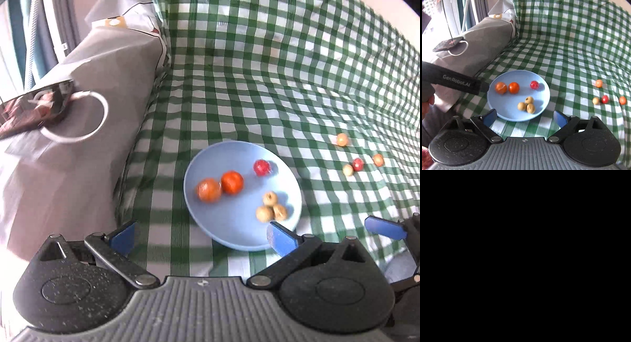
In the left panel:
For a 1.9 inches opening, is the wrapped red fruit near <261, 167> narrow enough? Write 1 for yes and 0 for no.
1
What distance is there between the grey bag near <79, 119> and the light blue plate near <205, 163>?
roughly 8.3 inches
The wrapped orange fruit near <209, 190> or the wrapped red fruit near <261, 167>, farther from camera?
the wrapped red fruit
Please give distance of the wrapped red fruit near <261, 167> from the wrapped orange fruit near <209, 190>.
roughly 4.4 inches
